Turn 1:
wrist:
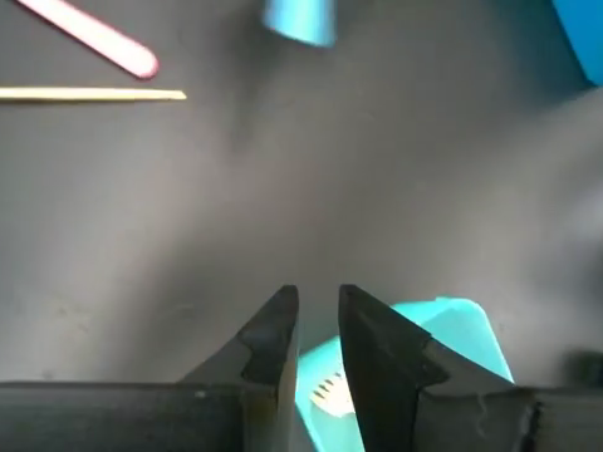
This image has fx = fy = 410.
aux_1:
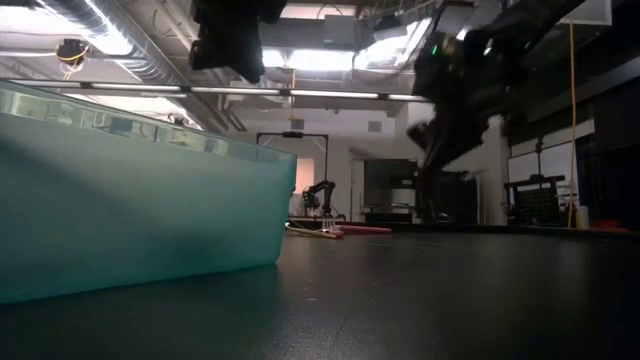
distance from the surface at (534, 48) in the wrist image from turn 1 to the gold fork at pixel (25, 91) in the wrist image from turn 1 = 41 cm.
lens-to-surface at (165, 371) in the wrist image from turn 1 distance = 26 cm.
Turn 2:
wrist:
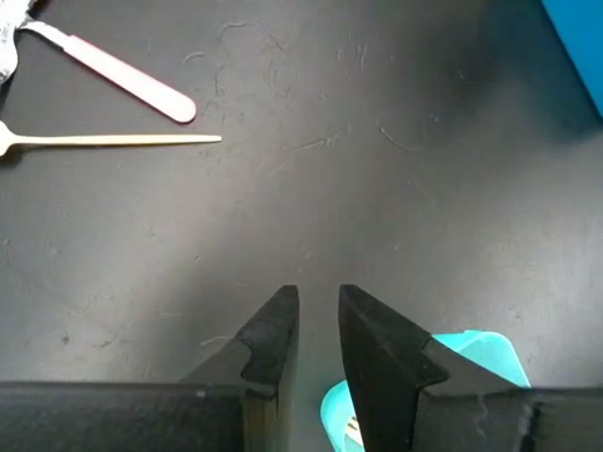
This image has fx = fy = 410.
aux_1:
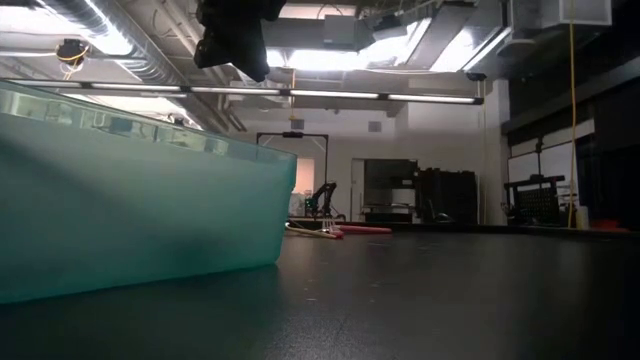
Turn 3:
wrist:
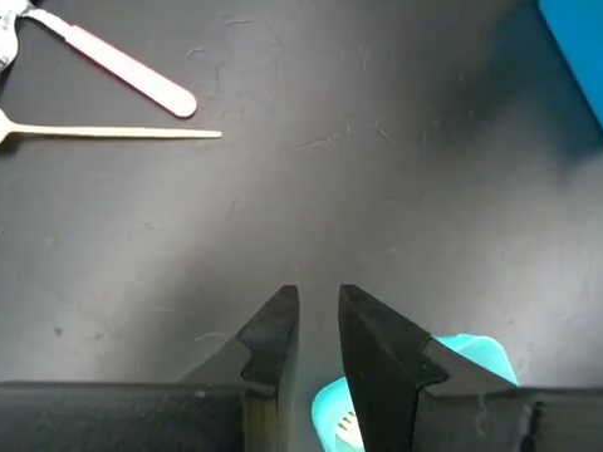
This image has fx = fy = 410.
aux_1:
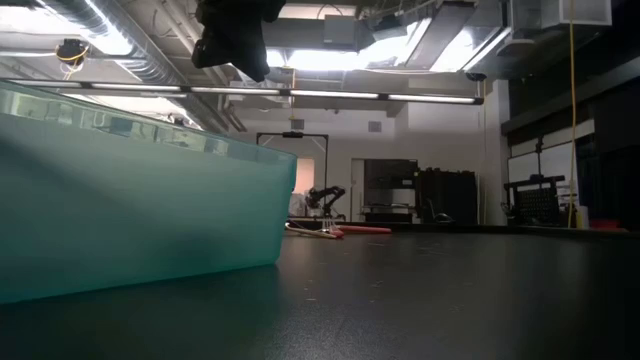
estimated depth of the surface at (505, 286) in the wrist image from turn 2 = 34 cm.
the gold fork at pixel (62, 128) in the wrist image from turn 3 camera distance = 26 cm.
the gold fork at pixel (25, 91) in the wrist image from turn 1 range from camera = 24 cm.
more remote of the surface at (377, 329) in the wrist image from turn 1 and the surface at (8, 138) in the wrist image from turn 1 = The surface at (8, 138) in the wrist image from turn 1.
